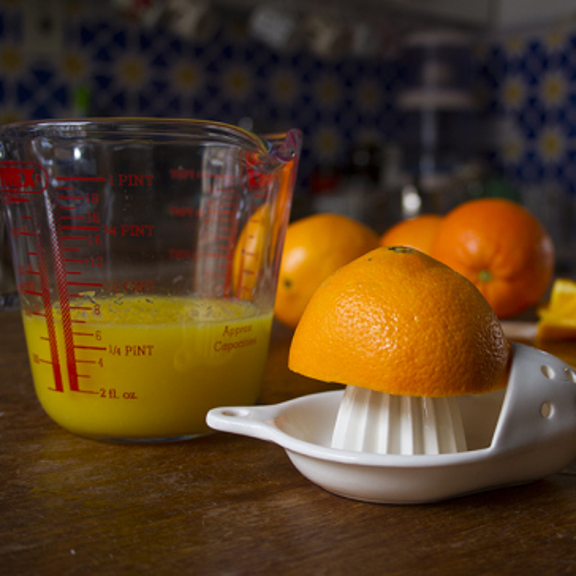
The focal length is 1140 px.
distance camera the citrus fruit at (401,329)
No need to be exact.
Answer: 0.44 metres
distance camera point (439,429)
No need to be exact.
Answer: 0.46 metres
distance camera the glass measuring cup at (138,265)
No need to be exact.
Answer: 0.51 metres
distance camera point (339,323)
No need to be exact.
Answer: 0.45 metres
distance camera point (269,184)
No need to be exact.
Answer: 0.54 metres
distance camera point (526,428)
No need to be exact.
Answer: 0.44 metres
